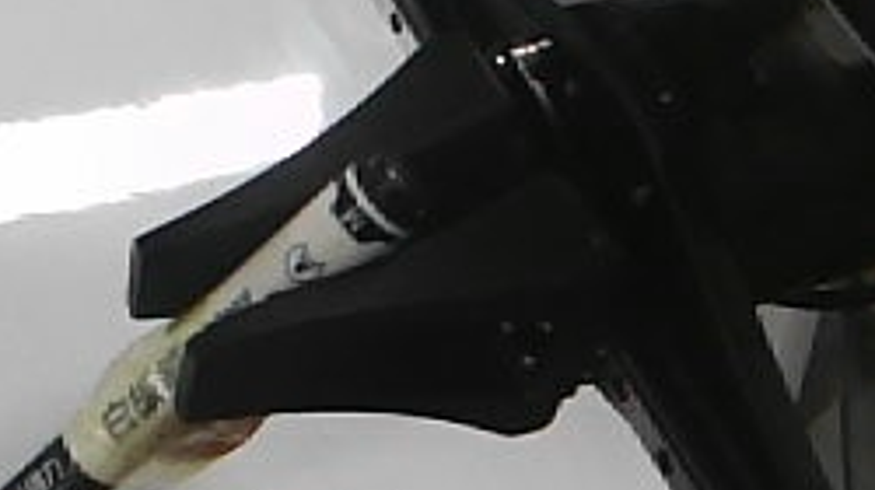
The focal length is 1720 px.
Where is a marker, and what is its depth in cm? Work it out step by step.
Pixel: (358, 218)
Opposite edges: (112, 362), (187, 441)
Apparent size = √((187 - 112)² + (441 - 362)²) = 109 px
Physical size ≈ 2.0 cm
Depth = focal length · physical size / apparent size = 1720 · 2.0 / 109 = 31.6 cm
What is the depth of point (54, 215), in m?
0.438
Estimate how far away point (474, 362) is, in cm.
31.0
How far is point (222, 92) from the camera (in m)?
0.519
